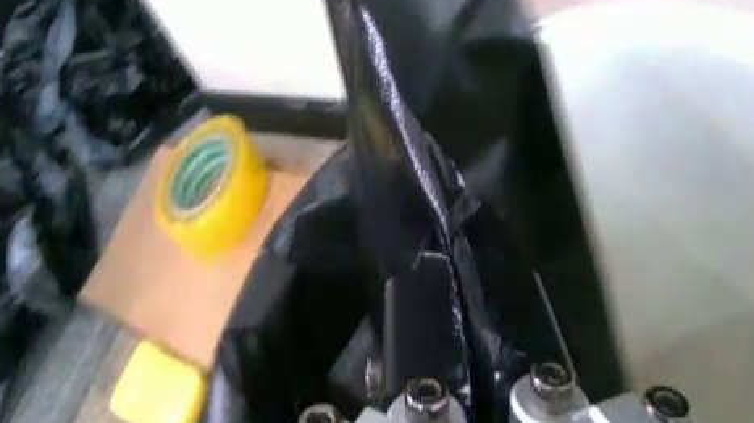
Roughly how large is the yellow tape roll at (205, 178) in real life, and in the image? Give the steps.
True size ≈ 12.5 cm
Edges: (175, 149), (251, 224)
Size in pixels = √((251 - 175)² + (224 - 149)²) = 107 px
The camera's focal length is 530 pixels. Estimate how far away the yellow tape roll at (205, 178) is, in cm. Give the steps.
Distance from the camera = focal length · true size / size in pixels = 530 · 12.5 / 107 = 61.9 cm
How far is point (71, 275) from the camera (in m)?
0.688
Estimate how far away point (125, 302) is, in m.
0.604
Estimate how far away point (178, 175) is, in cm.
60.4
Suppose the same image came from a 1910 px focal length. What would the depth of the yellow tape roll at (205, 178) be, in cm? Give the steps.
Distance from the camera = focal length · true size / size in pixels = 1910 · 12.5 / 107 = 223.1 cm
